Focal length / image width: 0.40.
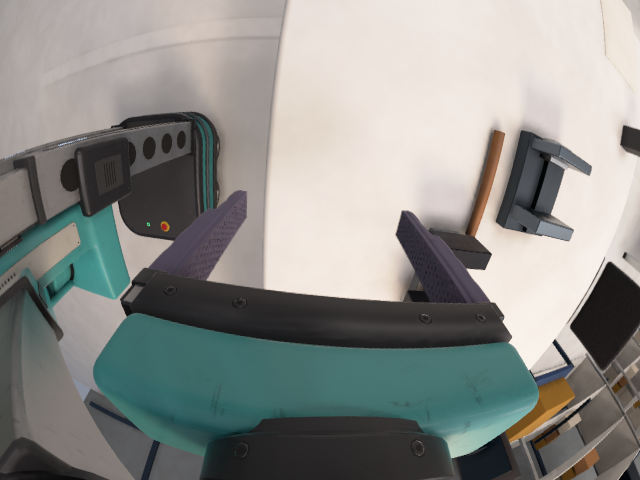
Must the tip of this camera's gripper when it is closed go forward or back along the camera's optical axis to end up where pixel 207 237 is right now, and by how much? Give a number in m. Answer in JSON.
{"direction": "back", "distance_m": 0.081}

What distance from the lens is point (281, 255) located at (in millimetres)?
498

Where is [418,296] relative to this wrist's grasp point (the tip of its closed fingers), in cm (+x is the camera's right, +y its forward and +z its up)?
(19.7, 27.3, -13.7)

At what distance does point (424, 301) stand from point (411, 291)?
37 millimetres

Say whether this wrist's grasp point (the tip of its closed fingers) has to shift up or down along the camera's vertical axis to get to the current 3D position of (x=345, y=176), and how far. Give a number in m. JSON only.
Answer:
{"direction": "up", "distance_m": 0.087}

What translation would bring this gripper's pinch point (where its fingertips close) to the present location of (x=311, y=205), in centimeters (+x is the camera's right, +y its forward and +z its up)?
(-1.8, 24.3, 4.0)

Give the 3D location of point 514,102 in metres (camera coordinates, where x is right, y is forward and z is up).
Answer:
(0.383, 0.341, 0.271)

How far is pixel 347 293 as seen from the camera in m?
0.542

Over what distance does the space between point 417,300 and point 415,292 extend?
0.026m

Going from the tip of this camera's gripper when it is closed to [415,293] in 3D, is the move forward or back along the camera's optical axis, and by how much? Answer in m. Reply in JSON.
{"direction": "forward", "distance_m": 0.281}

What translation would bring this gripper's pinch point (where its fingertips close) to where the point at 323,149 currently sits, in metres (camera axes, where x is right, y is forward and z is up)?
(0.003, 0.197, 0.129)

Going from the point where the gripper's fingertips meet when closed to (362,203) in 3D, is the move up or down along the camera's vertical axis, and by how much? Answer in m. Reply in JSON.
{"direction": "up", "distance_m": 0.043}

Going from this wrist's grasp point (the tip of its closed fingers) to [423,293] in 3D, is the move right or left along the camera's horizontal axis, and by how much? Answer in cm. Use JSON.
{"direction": "right", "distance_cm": 21.3}

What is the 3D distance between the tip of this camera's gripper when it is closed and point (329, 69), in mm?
285

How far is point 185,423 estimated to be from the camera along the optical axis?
3.9cm

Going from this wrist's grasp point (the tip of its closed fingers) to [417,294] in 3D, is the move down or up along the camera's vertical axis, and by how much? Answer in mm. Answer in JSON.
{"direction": "down", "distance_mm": 134}

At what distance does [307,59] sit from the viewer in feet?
1.094

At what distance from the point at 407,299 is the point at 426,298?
4.0cm

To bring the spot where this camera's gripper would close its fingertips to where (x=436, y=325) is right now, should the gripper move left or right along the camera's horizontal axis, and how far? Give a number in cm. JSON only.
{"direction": "right", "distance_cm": 3.4}

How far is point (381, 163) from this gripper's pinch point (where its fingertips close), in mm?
256
